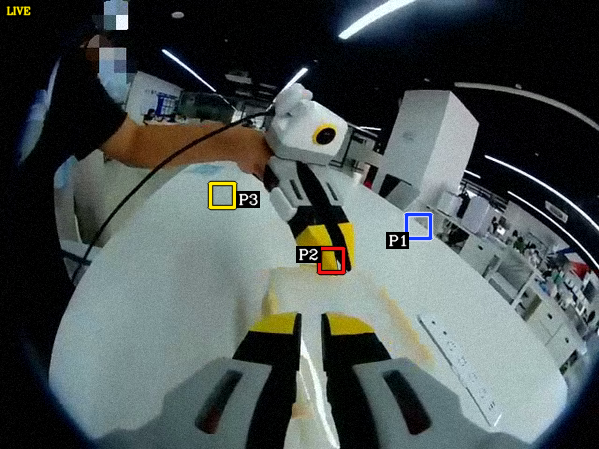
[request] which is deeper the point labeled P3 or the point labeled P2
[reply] the point labeled P3
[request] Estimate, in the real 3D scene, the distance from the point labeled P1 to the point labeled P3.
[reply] approx. 36.9 inches
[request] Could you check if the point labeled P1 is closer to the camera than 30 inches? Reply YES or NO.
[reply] NO
